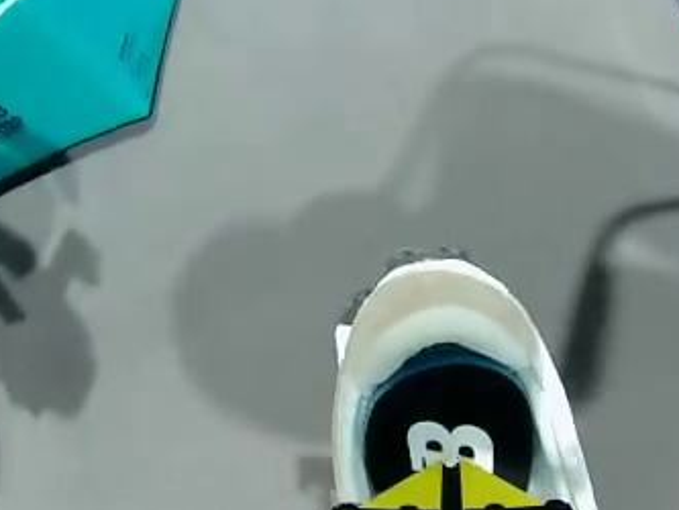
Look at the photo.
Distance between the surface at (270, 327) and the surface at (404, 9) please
21.5 cm
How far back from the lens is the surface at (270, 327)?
22.5 cm
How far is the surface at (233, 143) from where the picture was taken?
25.1 cm
